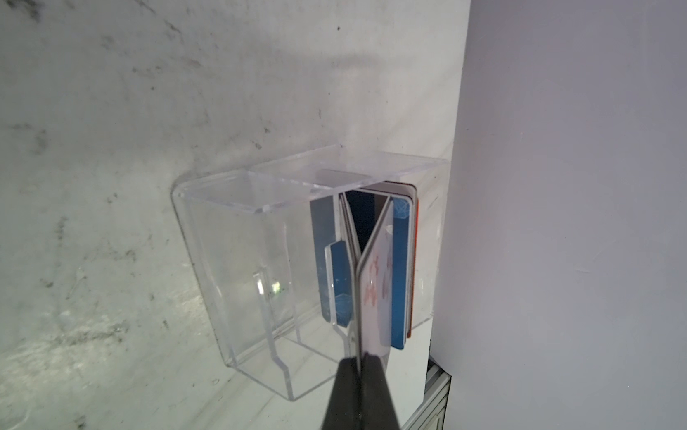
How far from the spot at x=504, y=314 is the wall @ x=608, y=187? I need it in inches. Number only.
7.3
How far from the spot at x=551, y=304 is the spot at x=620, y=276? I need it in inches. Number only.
2.9
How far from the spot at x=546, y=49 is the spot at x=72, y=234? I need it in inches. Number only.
13.7
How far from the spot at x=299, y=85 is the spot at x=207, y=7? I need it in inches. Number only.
1.9
